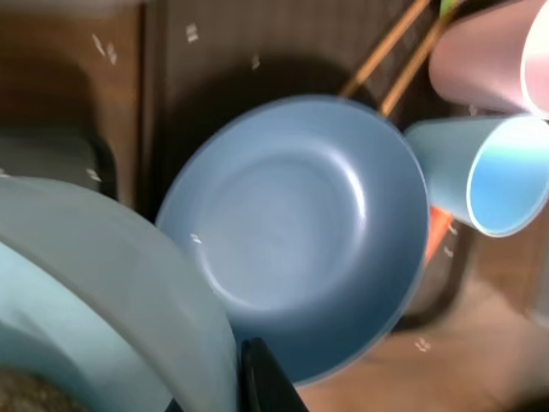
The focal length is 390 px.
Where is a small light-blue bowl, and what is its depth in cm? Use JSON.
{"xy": [295, 215], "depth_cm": 29.5}
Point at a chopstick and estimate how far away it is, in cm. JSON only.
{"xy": [418, 60], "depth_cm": 29.1}
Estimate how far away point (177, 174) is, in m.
0.260
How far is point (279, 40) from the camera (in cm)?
25.7
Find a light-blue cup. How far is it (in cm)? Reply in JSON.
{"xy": [509, 156], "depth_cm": 27.1}
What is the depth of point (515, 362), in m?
0.459
